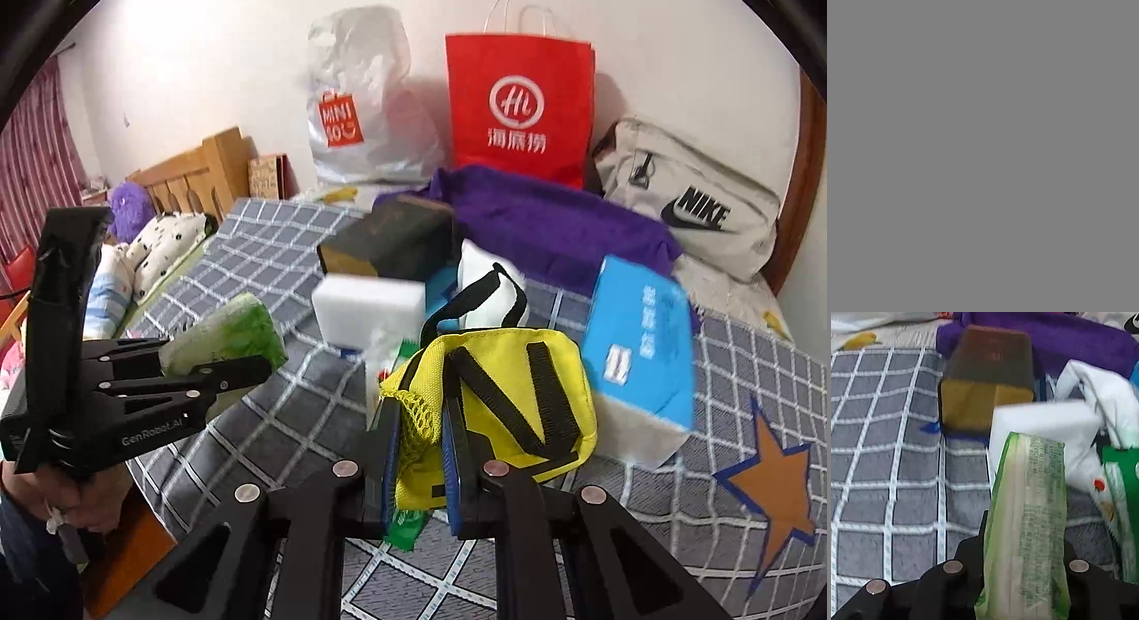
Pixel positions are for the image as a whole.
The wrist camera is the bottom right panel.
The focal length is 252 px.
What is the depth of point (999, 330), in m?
0.258
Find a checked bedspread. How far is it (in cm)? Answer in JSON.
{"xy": [833, 436], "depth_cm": 20.1}
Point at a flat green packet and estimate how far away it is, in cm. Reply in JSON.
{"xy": [1136, 498], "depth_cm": 17.4}
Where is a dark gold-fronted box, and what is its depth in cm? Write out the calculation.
Position in the image: (989, 383)
Edge pixels: (941, 378), (1033, 388)
Span in pixels = sqrt((1033 - 941)^2 + (388 - 378)^2) = 93 px
Real span ≈ 7.4 cm
Depth = focal length * real span / span in pixels = 252 * 7.4 / 93 = 20.1 cm
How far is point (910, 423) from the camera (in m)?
0.220
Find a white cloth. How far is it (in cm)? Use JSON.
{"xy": [1111, 404], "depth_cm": 21.8}
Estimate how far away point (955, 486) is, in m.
0.189
